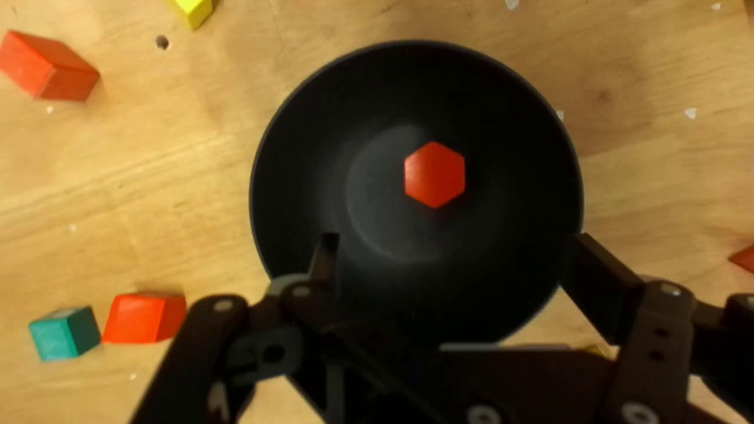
In reality, the red hexagonal block is 3.4 centimeters wide.
Between the red hexagonal block and the black bowl, the more distant from the lens is the black bowl.
